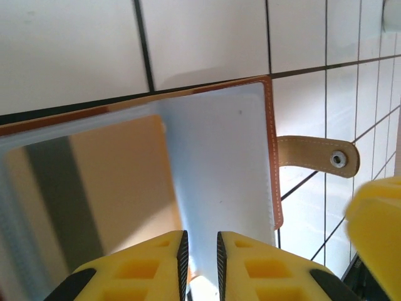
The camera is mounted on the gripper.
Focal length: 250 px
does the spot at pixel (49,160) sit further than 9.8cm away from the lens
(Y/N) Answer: N
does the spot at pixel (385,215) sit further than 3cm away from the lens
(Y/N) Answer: Y
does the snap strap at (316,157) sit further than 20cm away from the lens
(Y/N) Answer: N
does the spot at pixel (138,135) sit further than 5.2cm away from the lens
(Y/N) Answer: Y
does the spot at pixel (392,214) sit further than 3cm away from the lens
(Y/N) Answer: Y
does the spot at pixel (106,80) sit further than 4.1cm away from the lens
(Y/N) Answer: Y
